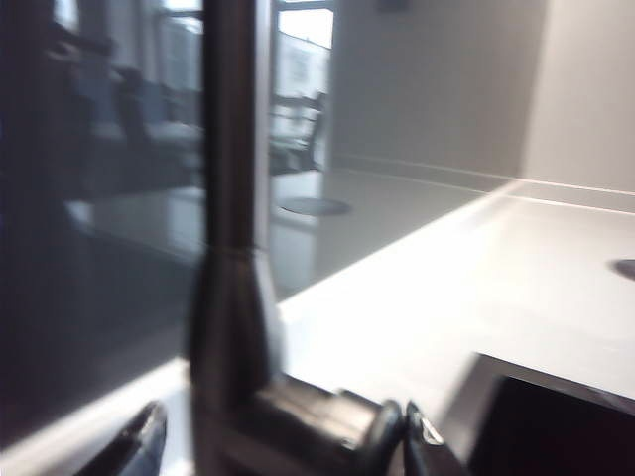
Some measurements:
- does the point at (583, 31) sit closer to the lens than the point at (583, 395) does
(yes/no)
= no
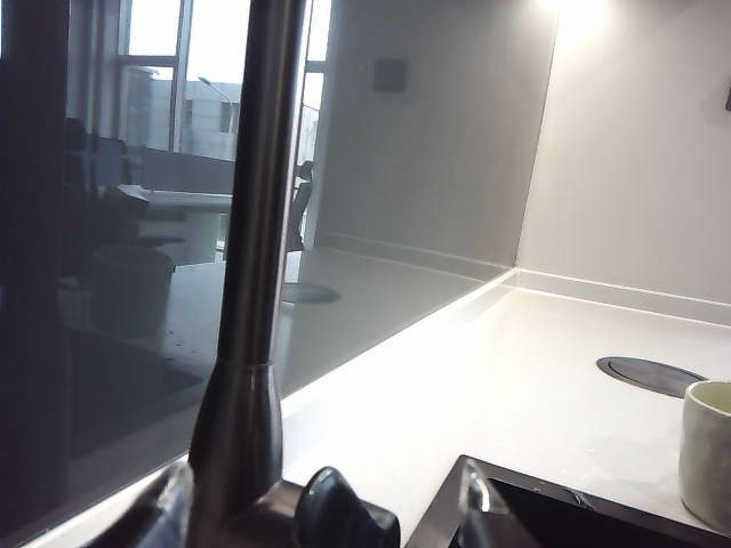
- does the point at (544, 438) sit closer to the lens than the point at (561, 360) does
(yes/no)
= yes
